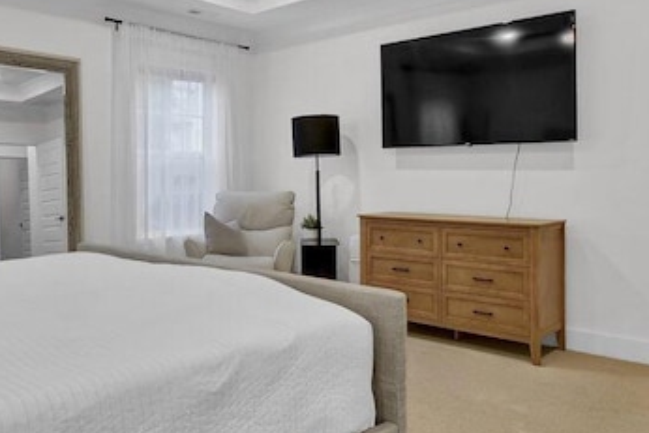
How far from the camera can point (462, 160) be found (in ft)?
14.7

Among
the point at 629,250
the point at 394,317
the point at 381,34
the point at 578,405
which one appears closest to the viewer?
the point at 394,317

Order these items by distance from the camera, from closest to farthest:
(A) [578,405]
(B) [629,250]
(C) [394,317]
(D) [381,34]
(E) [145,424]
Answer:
(E) [145,424], (C) [394,317], (A) [578,405], (B) [629,250], (D) [381,34]

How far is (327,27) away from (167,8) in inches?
54.9

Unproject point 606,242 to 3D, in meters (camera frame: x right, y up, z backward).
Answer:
(1.73, -0.15, -3.95)

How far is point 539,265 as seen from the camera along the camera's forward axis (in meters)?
3.73

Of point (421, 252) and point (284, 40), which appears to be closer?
point (421, 252)

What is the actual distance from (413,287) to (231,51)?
2.76m

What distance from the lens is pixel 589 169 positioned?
3.98 meters

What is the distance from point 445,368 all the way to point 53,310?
2.49 metres

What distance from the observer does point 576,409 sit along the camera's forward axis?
310 centimetres

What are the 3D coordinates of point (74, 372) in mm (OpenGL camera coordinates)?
(-516, -318, -1206)

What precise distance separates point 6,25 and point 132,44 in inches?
38.0

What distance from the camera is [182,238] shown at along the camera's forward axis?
4.94 meters

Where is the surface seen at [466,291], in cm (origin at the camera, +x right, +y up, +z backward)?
(88, -46, -398)

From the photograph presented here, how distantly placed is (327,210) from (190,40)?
1.92m

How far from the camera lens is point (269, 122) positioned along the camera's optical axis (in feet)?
18.6

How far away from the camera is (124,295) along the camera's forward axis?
6.34 ft

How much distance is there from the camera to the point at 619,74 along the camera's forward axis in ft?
12.6

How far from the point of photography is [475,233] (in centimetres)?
391

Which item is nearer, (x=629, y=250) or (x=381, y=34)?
(x=629, y=250)

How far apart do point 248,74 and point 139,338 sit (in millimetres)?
4547

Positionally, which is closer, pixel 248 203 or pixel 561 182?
pixel 561 182
